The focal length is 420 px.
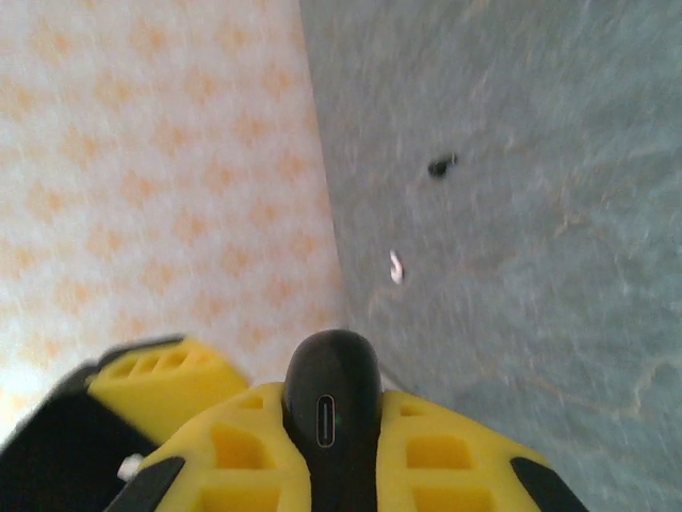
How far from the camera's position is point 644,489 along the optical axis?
0.25 metres

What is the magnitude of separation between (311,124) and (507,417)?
0.56 m

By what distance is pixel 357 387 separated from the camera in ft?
0.26

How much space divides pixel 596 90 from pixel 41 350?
0.76 metres

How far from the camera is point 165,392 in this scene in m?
0.15

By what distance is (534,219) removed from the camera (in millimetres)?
287

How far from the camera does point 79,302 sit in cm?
63.5

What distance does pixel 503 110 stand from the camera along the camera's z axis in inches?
11.46

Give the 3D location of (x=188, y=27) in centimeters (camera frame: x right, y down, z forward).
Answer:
(-24.1, -34.5, 63.3)

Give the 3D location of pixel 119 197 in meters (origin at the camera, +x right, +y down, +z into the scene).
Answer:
(-0.346, -0.084, 0.635)

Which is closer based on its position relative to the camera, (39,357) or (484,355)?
(484,355)

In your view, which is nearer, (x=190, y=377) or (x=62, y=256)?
(x=190, y=377)

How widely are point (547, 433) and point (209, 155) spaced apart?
0.60 meters

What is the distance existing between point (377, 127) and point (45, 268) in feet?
1.73

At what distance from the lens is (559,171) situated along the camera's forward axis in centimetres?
25.9

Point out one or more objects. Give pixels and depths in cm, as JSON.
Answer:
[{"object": "rounded black charging case", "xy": [330, 405], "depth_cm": 7.7}]

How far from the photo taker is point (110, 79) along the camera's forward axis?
0.61 metres

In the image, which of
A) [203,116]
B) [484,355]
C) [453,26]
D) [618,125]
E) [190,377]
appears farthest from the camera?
[203,116]
